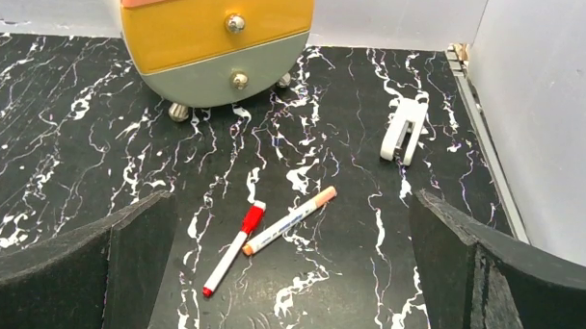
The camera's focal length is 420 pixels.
> Given the gripper's current pointing direction, how far ahead of the fingertips is the orange-capped pen at pixel x=291, y=219? In meters, please.
0.146 m forward.
> How far should the end effector advance along its axis to be level with the red-capped pen at pixel x=233, y=247? In meters, please.
About 0.111 m, forward only.
> Is the red-capped pen at pixel x=233, y=247 on the gripper's right or left side?
Left, no doubt.
